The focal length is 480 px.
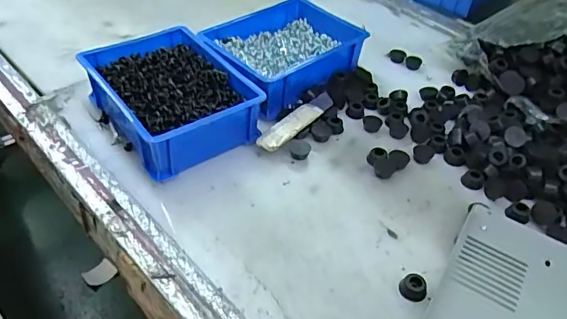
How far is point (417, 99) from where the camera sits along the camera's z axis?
64.5cm

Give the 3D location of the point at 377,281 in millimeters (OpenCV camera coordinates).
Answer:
(87, 112, 437)

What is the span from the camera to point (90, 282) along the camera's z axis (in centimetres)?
127.9

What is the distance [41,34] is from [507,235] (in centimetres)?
65.8

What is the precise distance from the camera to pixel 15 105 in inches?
23.21

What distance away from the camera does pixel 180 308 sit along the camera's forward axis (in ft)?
1.335

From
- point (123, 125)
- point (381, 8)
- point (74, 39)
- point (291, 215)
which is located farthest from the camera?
point (381, 8)

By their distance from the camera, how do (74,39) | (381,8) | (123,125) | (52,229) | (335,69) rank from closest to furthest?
(123,125), (335,69), (74,39), (381,8), (52,229)

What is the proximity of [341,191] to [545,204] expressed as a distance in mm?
215

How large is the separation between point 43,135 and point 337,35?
1.379 feet

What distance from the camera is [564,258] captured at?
1.478 feet

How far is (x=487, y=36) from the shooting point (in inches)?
25.71

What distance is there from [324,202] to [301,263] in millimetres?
84

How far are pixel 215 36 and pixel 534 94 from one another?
415 millimetres

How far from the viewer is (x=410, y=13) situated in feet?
2.750

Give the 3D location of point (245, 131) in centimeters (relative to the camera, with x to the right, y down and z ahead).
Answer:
(-4.4, -3.2, 55.3)

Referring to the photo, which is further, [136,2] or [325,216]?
[136,2]

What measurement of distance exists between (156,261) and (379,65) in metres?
0.458

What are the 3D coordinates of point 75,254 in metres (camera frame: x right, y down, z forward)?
(-0.583, 0.267, 1.345)

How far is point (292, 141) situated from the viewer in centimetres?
55.7

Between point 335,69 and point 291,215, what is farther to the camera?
point 335,69

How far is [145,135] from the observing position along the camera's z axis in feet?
1.529

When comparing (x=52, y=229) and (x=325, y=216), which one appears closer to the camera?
(x=325, y=216)
